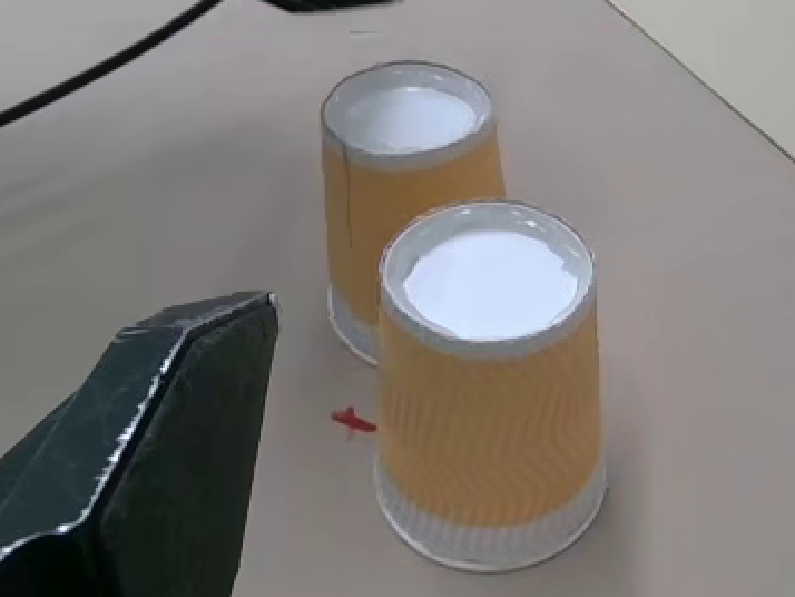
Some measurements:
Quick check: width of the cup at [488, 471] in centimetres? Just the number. 5.6
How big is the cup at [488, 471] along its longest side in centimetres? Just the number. 10.0
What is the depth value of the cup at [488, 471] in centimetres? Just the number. 21.7
